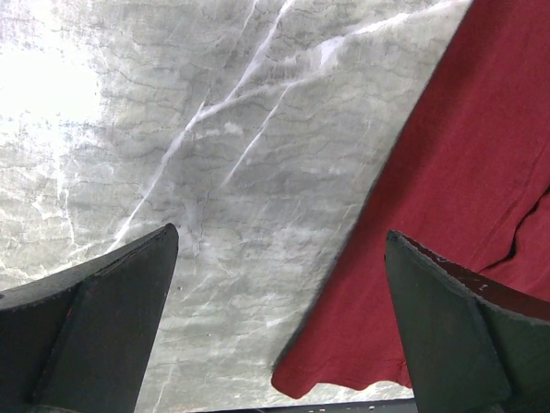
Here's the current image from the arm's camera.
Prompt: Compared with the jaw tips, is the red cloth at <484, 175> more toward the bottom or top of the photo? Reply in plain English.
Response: The red cloth at <484, 175> is nearer the top of the photo than the jaw tips.

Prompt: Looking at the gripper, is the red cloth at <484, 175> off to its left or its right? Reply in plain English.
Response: Relative to the end effector, the red cloth at <484, 175> falls on the right.

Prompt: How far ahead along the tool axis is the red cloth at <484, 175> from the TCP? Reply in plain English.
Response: For the fingertips to be even with the red cloth at <484, 175>, the arm must advance 0.069 m.

